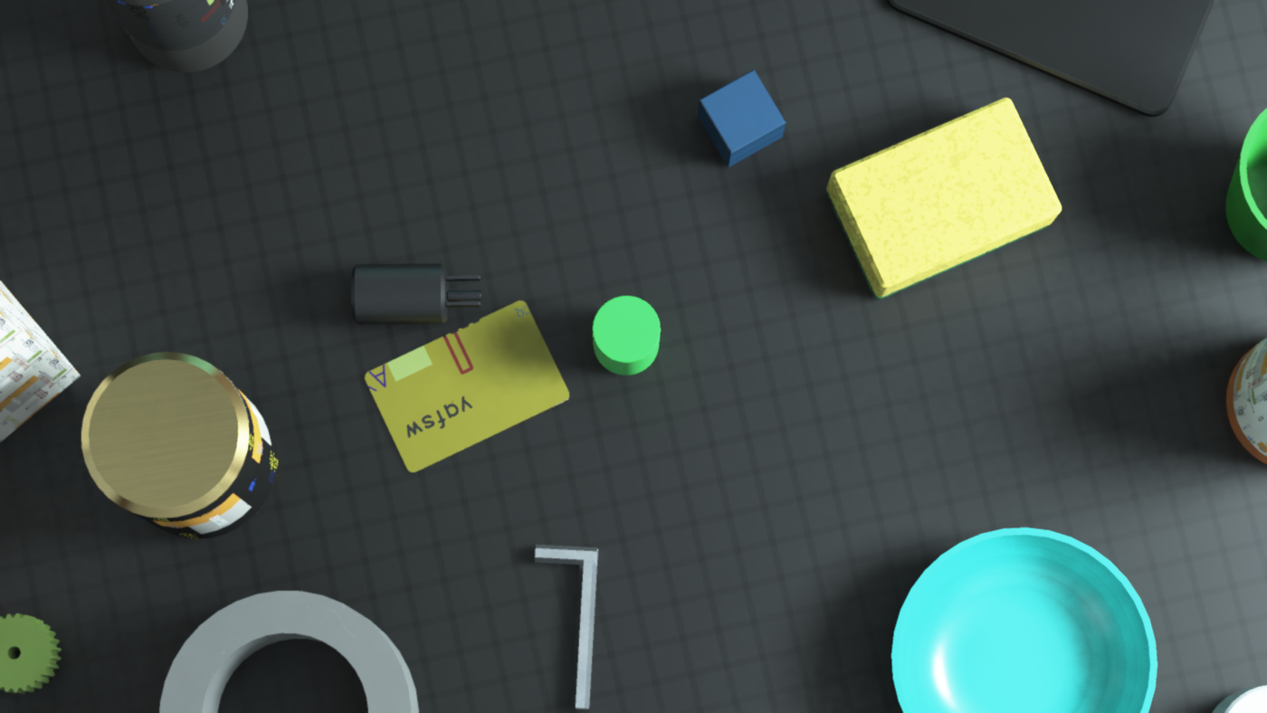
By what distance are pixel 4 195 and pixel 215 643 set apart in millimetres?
253

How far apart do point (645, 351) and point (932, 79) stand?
0.205 m

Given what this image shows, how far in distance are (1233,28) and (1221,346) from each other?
0.159 metres

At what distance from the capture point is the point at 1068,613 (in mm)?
1281

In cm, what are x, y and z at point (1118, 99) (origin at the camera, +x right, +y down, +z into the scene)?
(23.7, -12.6, 131.8)

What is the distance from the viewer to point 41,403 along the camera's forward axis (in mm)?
1290

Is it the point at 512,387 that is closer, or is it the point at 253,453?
the point at 253,453

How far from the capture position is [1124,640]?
1.267 m

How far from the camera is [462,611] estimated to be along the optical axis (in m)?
1.285

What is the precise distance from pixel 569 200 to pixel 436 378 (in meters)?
0.109

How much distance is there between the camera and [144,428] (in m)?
1.187

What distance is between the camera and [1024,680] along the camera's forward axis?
1.277m

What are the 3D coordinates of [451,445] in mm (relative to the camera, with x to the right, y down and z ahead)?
(-88, 43, 1296)

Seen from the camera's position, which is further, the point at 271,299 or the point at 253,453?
the point at 271,299

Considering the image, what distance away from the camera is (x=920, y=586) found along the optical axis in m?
1.253

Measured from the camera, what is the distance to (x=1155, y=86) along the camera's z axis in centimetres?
131.8
